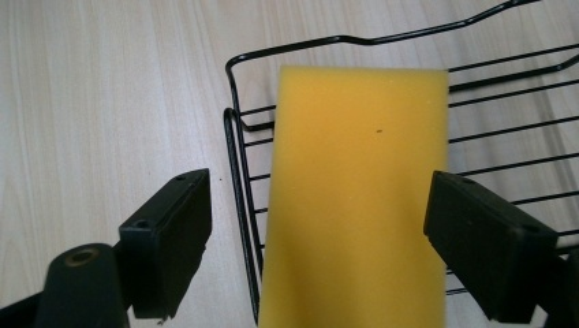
Prompt: Distance from camera to the spot at pixel 245,286 minus distance to the spot at pixel 368,70: what is it?
Response: Just about 6.1 cm.

Prompt: In terms of distance to the camera, which is greater: the spot at pixel 231,130 or the spot at pixel 372,293?
Response: The spot at pixel 231,130 is further away.

Prompt: Distance from the spot at pixel 97,155 to the spot at pixel 245,286?
Response: That's roughly 13.3 cm.

Prompt: Which one is closer to the lens, the spot at pixel 97,155 or the spot at pixel 292,286, in this image?
Response: The spot at pixel 292,286, I think.

